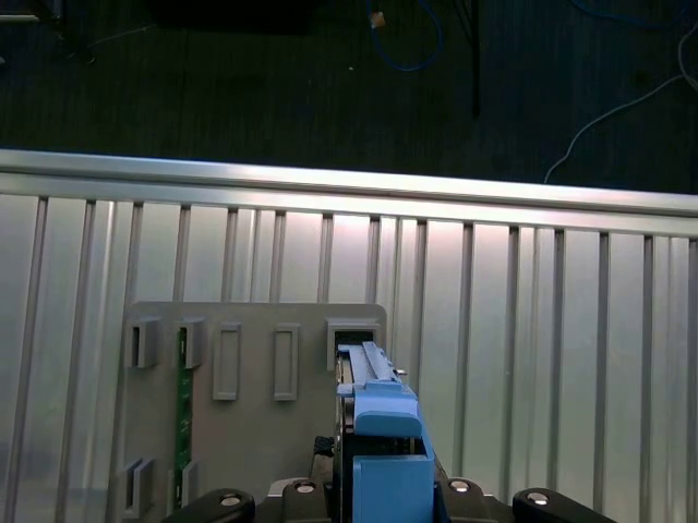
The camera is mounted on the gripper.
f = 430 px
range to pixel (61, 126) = 1181 mm
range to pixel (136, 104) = 1192 mm
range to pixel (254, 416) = 339 mm
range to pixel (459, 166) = 1207 mm
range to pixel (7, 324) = 347 mm
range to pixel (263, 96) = 1205 mm
